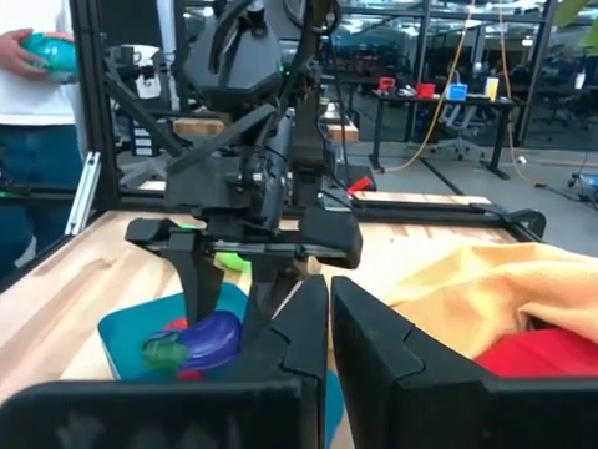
Which would the camera see as farther away: pixel (356, 332) or pixel (439, 316)? Pixel (439, 316).
Estimate depth: pixel (8, 178). I need it in inches. Roughly is fine. Approximately 30 inches.
Which of pixel (126, 362) and pixel (465, 238) is the camera farther from? Pixel (465, 238).
Checking: how far is pixel (374, 102) from my camera right now (inches)? Roughly is fine. Approximately 177 inches.
